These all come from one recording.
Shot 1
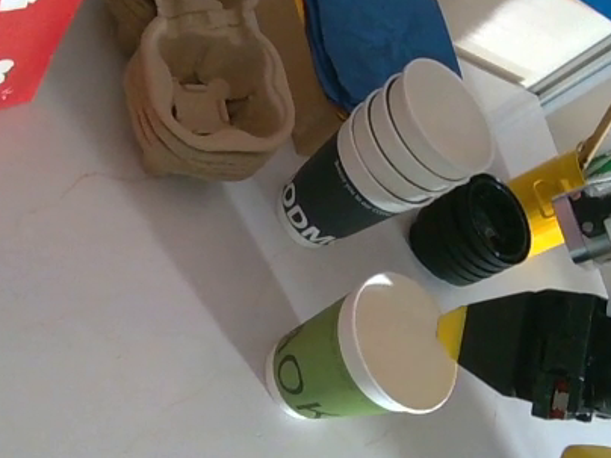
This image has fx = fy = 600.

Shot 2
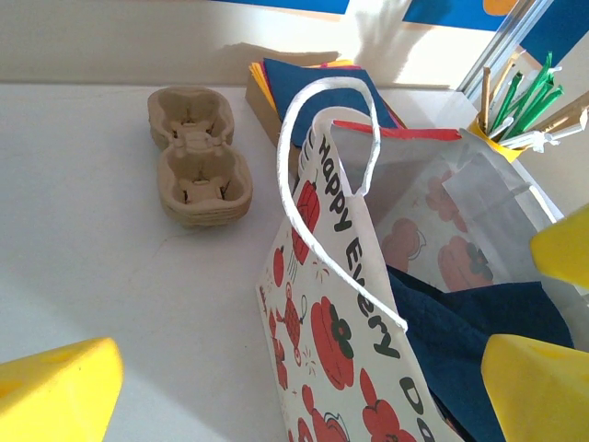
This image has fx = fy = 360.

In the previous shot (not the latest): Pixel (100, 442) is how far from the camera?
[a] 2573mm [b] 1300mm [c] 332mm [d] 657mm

[c]

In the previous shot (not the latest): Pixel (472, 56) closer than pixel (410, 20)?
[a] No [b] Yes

[a]

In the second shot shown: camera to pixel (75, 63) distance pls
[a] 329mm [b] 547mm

[b]

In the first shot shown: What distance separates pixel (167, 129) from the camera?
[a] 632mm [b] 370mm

[b]

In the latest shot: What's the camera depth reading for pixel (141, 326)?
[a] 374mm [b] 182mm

[a]

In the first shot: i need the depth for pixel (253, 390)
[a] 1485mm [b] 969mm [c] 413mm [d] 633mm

[c]

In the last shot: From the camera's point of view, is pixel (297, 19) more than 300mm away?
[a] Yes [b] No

[a]

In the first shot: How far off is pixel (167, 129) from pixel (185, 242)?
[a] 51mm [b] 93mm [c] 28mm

[b]

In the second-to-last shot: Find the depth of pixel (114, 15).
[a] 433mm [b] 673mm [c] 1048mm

[a]

